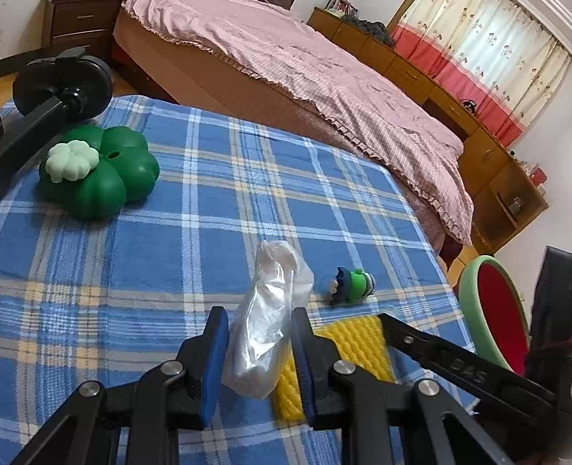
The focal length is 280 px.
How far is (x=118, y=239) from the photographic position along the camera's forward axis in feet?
0.536

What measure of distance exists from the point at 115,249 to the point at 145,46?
1.339m

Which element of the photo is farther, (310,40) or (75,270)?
(310,40)

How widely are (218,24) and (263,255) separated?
1.233 metres

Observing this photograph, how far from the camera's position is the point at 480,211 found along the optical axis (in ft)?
7.163

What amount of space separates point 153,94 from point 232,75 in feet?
1.773

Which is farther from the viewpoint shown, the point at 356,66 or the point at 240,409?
the point at 356,66

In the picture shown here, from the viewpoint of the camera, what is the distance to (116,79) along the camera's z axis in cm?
120.7

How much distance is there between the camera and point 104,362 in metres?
0.115

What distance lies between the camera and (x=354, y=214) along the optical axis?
0.311 metres

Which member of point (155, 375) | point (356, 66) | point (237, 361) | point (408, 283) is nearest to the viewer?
point (155, 375)

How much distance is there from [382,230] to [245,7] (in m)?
2.007

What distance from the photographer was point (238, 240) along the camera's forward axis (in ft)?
0.694

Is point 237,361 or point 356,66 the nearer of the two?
point 237,361

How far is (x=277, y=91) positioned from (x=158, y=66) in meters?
0.659

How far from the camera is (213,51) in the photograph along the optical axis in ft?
2.777

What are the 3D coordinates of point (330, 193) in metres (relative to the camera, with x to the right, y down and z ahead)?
(0.051, -0.045, 0.314)

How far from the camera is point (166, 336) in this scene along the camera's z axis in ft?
0.467

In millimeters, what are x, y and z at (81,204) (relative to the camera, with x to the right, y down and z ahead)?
(-131, -19, 145)

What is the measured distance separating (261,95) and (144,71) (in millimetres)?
747

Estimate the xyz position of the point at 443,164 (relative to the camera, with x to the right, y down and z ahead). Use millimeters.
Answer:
(534, -232, 820)

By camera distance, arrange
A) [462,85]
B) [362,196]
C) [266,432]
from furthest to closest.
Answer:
[462,85] > [362,196] > [266,432]

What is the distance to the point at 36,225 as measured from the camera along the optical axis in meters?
0.134
